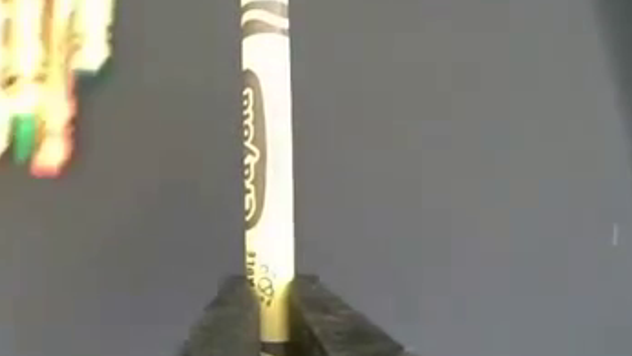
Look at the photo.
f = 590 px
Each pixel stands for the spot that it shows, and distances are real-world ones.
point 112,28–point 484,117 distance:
12.3 cm
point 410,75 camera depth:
20.0 cm
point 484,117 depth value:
20.6 cm
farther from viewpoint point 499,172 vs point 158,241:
point 499,172
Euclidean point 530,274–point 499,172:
3.5 cm
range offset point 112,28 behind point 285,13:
6.9 cm
